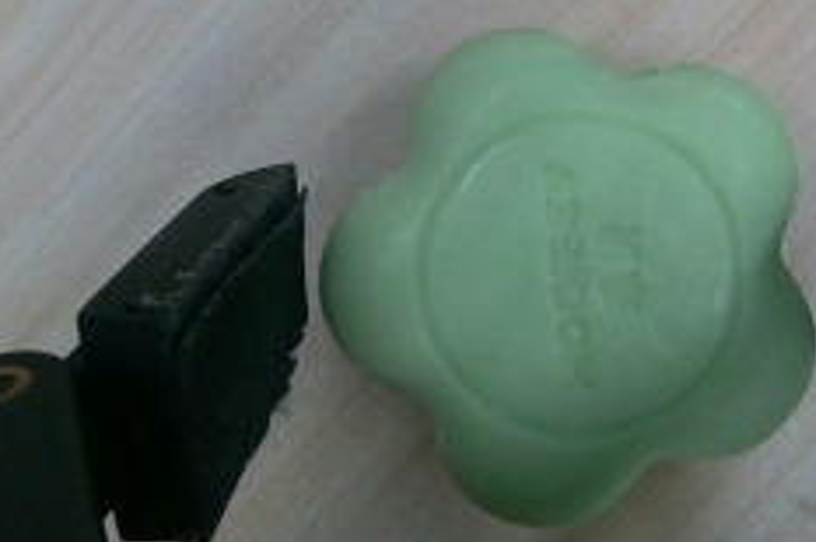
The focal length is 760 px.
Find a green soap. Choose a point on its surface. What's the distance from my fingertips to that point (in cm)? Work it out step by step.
Where the fingertips would meet: at (573, 208), depth ≈ 11.2 cm
Green soap: at (558, 288), depth ≈ 8.9 cm
Forward = object depth - fingertip depth = 8.9 - 11.2 = -2.3 cm
Right of the fingertips ≈ -0.4 cm
Down from the fingertips ≈ 0.8 cm
Distance = √(forward² + right² + down²) = √((-2.3)² + (-0.4)² + 0.8²) = 2.5 cm
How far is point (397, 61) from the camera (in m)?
0.129
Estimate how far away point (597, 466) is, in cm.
9.1
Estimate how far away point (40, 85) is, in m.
0.130
